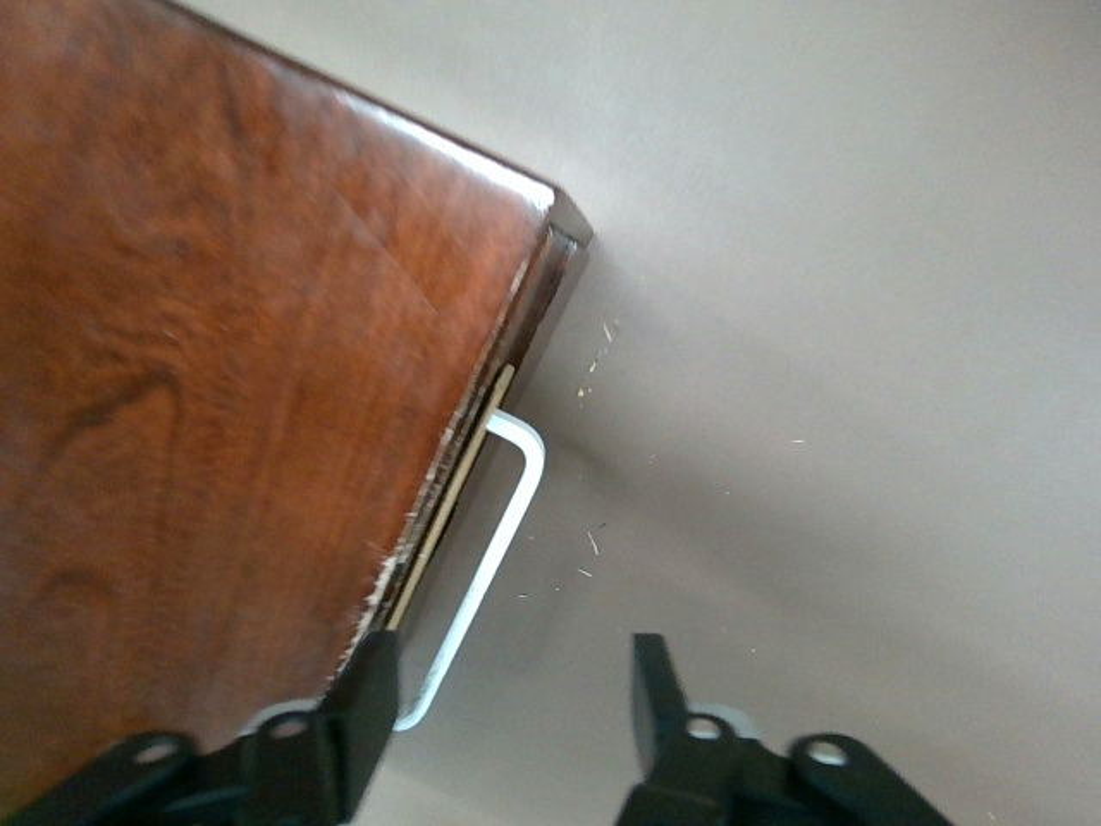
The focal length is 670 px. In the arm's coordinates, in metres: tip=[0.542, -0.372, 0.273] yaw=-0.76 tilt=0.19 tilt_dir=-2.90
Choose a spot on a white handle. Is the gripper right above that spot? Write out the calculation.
White handle: pixel (503, 425)
Going straight down, the gripper lands at: (584, 410)
Offset right in the image ≈ -0.024 m
Offset up in the image ≈ 0.030 m (measured in the arm's xy plane; from this camera angle, the point appears below the landing spot)
Image right, in the arm's axes = (cos(yaw), sin(yaw)) = (cos(-0.76), sin(-0.76)) = (0.725, -0.689)
Image up, in the arm's axes = (-sin(yaw), cos(yaw)) = (0.689, 0.725)
Move = offset right · image right + offset up · image up = -0.024 · (0.725, -0.689) + 0.030 · (0.689, 0.725) = (0.003, 0.038) m
New position = tip + move = (0.542, -0.372) + (0.003, 0.038) = (0.545, -0.334) m
Distance to move = √(0.003² + 0.038²) = 0.038 m
Lined up (within 0.02 m)? 0.038 ≥ 0.02, so no
